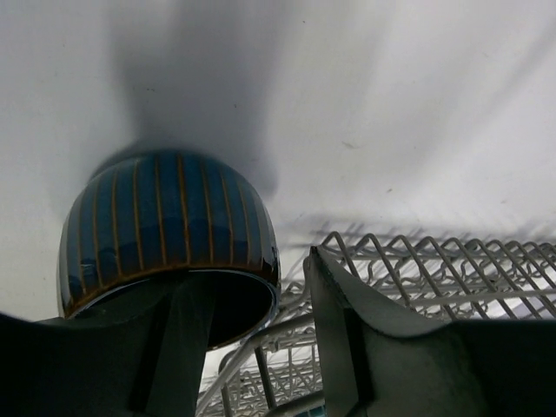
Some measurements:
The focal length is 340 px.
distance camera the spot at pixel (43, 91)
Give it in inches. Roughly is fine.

4 inches

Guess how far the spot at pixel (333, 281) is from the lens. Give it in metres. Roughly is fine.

0.10 metres

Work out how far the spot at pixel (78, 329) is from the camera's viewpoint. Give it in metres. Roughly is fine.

0.05 metres

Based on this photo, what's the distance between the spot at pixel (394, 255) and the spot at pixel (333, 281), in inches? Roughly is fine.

7 inches

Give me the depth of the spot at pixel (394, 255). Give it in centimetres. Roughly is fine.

26 centimetres

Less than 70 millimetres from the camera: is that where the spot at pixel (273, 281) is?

nope

